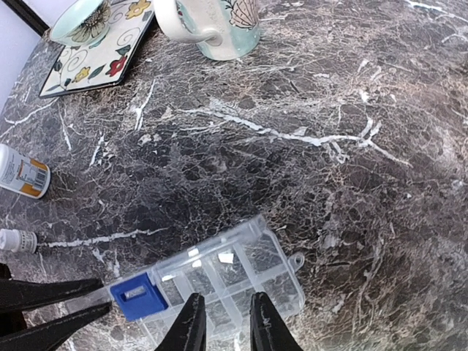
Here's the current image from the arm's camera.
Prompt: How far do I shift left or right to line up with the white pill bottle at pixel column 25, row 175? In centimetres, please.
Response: left by 24.9 centimetres

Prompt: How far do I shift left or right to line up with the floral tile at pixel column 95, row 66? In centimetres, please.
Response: left by 19.9 centimetres

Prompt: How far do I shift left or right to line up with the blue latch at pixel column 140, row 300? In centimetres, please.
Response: left by 4.0 centimetres

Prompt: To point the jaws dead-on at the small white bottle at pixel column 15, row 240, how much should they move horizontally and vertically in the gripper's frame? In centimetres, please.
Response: left by 25.8 centimetres and down by 8.0 centimetres

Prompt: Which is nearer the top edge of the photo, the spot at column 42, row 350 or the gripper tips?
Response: the gripper tips

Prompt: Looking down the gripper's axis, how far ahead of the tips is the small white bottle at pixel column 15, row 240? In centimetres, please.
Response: 10.4 centimetres

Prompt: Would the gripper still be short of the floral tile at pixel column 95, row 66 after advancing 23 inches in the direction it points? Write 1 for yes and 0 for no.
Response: 0

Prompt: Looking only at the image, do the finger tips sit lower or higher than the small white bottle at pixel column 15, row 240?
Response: lower

